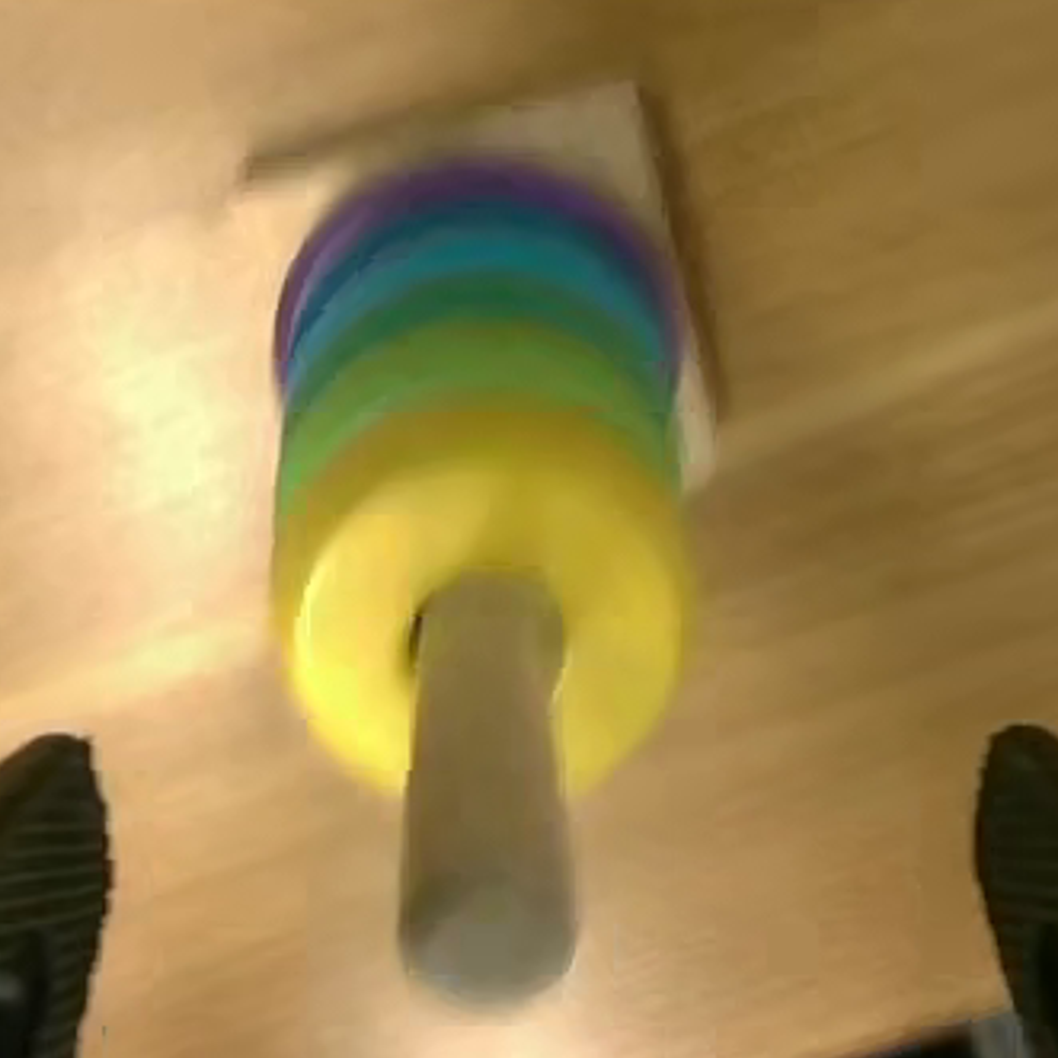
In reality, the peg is 1.4 cm wide.
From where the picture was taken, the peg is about 9.9 cm away.
